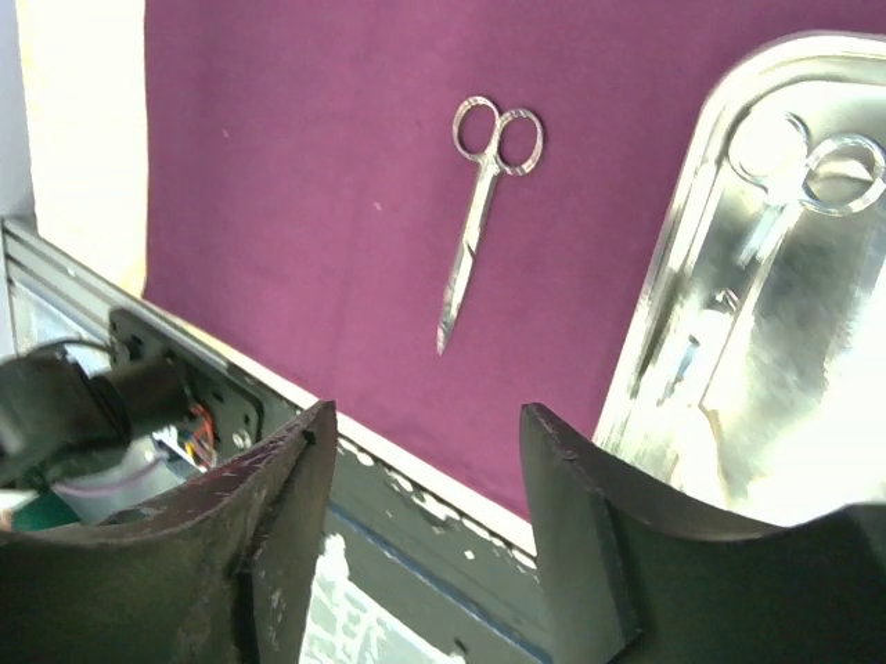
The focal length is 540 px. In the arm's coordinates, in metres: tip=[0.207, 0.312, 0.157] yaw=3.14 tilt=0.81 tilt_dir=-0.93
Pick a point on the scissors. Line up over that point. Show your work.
Scissors: pixel (490, 165)
Going straight down, the gripper lands at: (587, 315)
Error right in the picture ≈ -0.053 m
Error up in the picture ≈ 0.071 m
Picture right, in the arm's axes = (cos(yaw), sin(yaw)) = (cos(3.14), sin(3.14)) = (-1.000, 0.002)
Picture up, in the arm's axes = (-sin(yaw), cos(yaw)) = (-0.002, -1.000)
Move = error right × picture right + error up × picture up = -0.053 × (-1.000, 0.002) + 0.071 × (-0.002, -1.000) = (0.053, -0.071) m
Target = tip + move = (0.207, 0.312) + (0.053, -0.071) = (0.260, 0.241) m
Distance to move = √(0.053² + (-0.071)²) = 0.089 m
Lined up already (within 0.02 m)? 0.089 ≥ 0.02, so no
